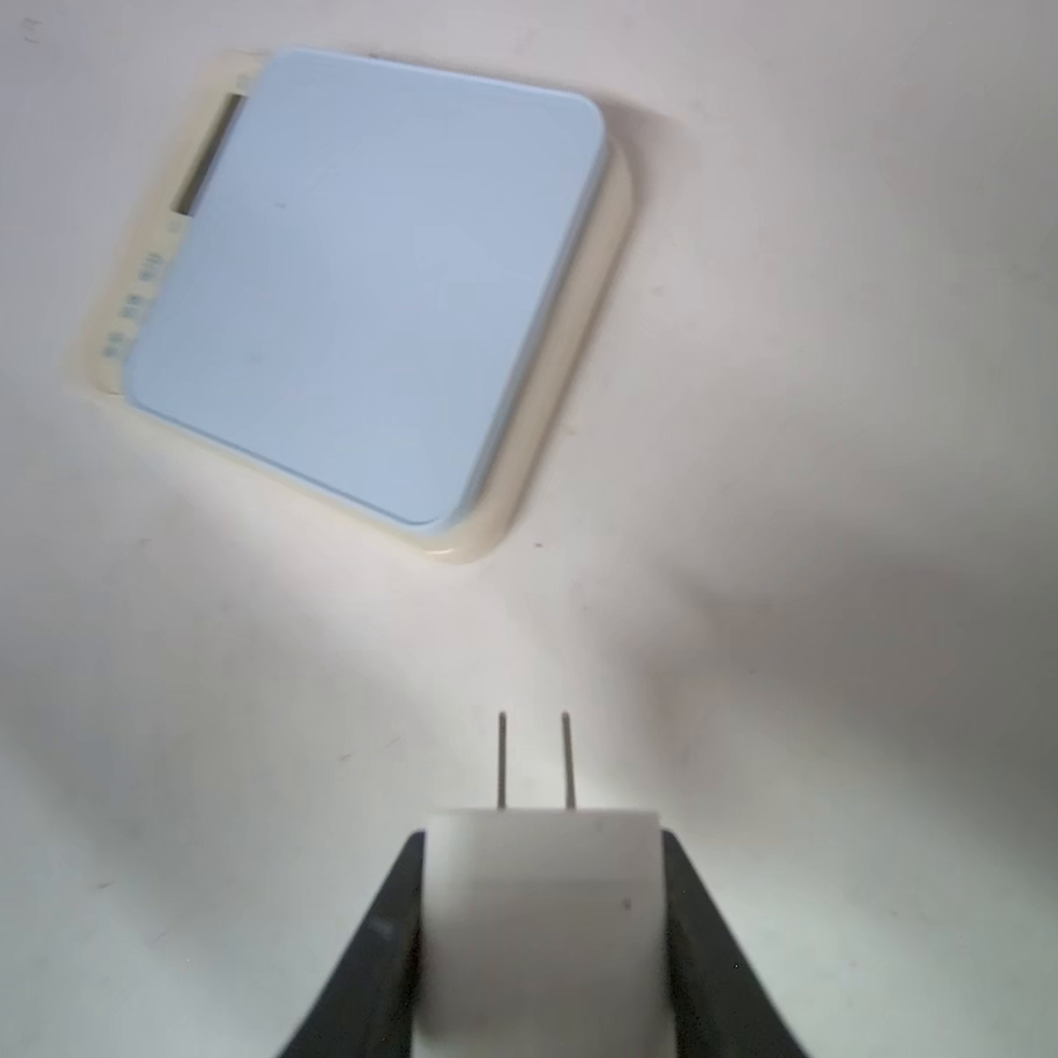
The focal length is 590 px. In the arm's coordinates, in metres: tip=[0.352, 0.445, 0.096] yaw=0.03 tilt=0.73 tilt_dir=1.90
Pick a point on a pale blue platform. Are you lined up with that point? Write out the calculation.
Pale blue platform: at (388, 218)
Spot straight below the gripper: (540, 861)
Offset right in the image ≈ -0.060 m
Offset up in the image ≈ 0.153 m
Image right, in the arm's axes = (cos(yaw), sin(yaw)) = (cos(0.03), sin(0.03)) = (1.000, 0.030)
Image up, in the arm's axes = (-sin(yaw), cos(yaw)) = (-0.030, 1.000)
Move = offset right * image right + offset up * image up = -0.060 * (1.000, 0.030) + 0.153 * (-0.030, 1.000) = (-0.065, 0.151) m
Target = tip + move = (0.352, 0.445) + (-0.065, 0.151) = (0.287, 0.596) m
Length of the move = sqrt((-0.065)^2 + 0.151^2) = 0.164 m
Lined up (within 0.02 m)? 0.164 >= 0.02, so no
